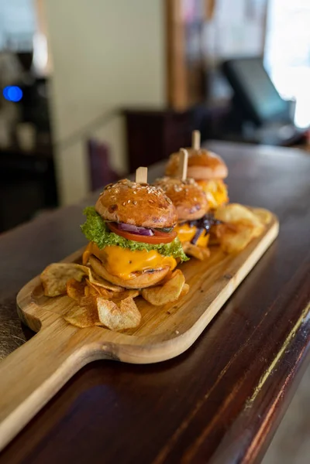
### How far off is the green lettuce from whoever took this picture? Write numbers in words.
Sixty-two centimetres.

### What's the depth to the burger at pixel (132, 235)? Write numbers in words.
Sixty-one centimetres.

### Quick one: depth of the sesame seed bun at pixel (136, 205)? Write numbers in words.
Sixty-one centimetres.

### What's the camera's distance to the tomato slice at pixel (145, 237)? Write numbers in words.
Sixty-one centimetres.

